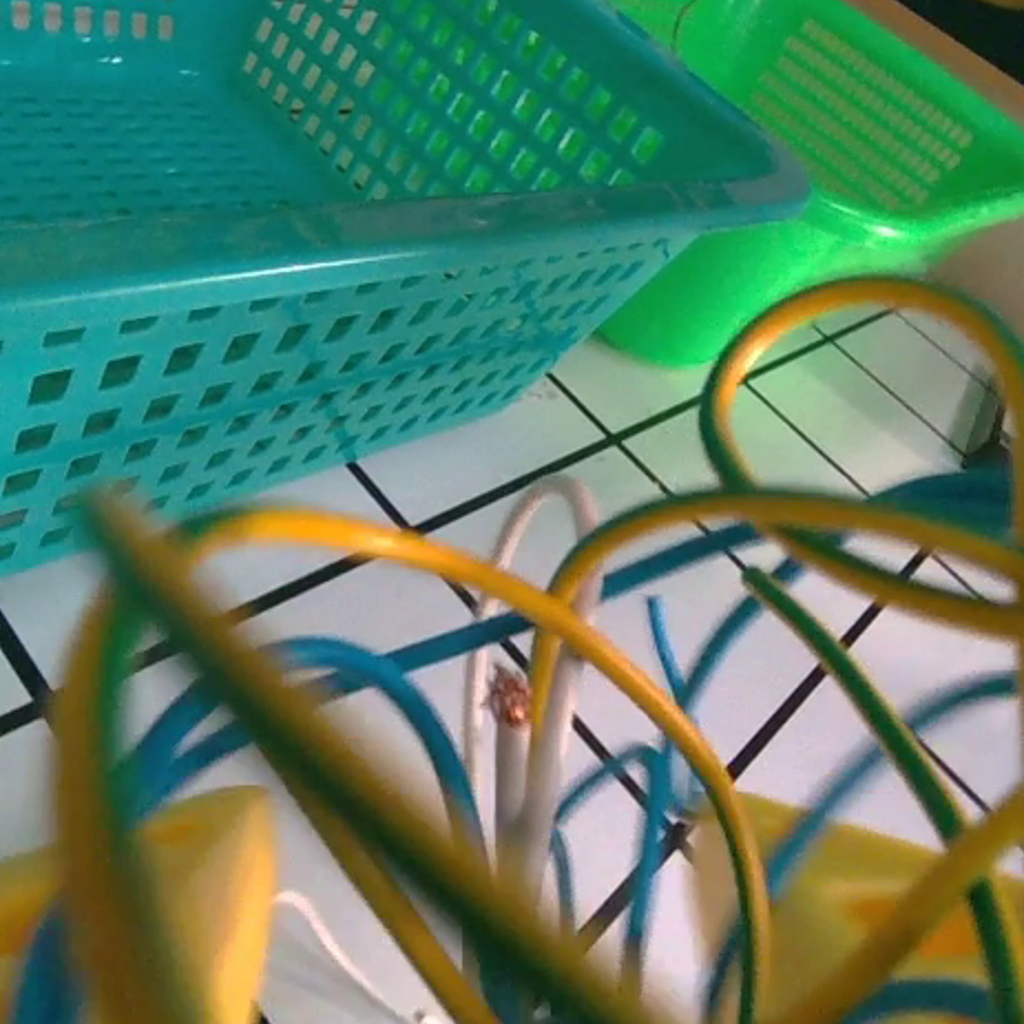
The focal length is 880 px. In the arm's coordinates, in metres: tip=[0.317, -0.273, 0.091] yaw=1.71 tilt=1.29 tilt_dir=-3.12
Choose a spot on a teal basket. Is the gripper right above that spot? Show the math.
Teal basket: at (80, 251)
Where the gripper would land: below the picture
Error right in the picture ~ -0.058 m
Error up in the picture ~ 0.041 m
Picture right, in the arm's axes = (cos(yaw), sin(yaw)) = (cos(1.71), sin(1.71)) = (-0.139, 0.990)
Picture up, in the arm's axes = (-sin(yaw), cos(yaw)) = (-0.990, -0.139)
Move = error right * picture right + error up * picture up = -0.058 * (-0.139, 0.990) + 0.041 * (-0.990, -0.139) = (-0.033, -0.063) m
New position = tip + move = (0.317, -0.273) + (-0.033, -0.063) = (0.284, -0.336) m
Length of the move = sqrt((-0.033)**2 + (-0.063)**2) = 0.071 m
Lined up (within 0.02 m)? 0.071 >= 0.02, so no
